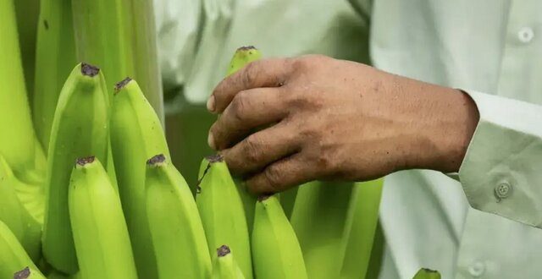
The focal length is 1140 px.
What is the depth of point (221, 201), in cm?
85.8
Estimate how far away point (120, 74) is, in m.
0.846
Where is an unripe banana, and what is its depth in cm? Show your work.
Location: (64, 151)
Edges: (52, 265), (90, 65)
Size in pixels = sqrt((90 - 52)^2 + (265 - 65)^2) = 204 px
Physical size: about 14.5 cm
Depth = focal length * physical size / size in pixels = 1140 * 14.5 / 204 = 81.0 cm
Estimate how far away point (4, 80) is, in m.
0.868
